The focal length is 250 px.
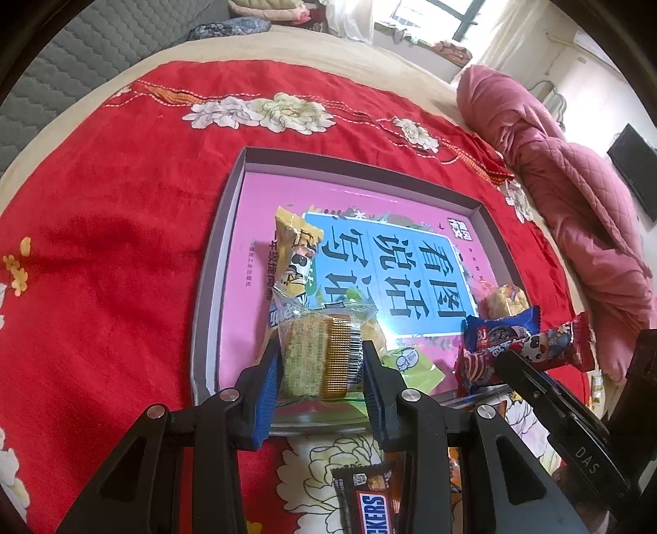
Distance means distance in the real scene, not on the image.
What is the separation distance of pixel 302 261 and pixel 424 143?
364mm

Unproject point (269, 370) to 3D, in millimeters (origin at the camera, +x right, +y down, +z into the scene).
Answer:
(-21, 35, 93)

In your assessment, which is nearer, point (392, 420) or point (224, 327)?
point (392, 420)

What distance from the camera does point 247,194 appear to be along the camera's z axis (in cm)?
21.0

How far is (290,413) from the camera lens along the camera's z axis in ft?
0.411

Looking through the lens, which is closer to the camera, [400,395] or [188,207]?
[400,395]

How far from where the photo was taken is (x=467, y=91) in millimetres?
506

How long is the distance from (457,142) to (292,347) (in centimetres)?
51.5

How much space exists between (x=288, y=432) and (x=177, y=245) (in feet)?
0.472

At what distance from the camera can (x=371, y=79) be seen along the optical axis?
1.735ft

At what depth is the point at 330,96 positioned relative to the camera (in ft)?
1.177

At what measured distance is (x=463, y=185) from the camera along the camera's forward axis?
1.114ft

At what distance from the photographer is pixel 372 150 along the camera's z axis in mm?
296

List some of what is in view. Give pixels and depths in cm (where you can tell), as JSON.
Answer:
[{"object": "yellow packet", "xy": [298, 251], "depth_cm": 15.0}, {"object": "clear cake packet", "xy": [320, 355]}, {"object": "pink book", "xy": [255, 206], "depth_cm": 20.6}, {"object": "red blanket", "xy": [103, 247]}, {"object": "box", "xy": [214, 263], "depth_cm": 14.9}]

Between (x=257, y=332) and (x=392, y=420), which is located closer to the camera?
(x=392, y=420)

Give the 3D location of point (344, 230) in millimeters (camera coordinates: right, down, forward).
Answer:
(18, -45, 220)

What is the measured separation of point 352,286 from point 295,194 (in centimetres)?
10.4

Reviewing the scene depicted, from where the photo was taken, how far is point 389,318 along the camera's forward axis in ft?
0.610
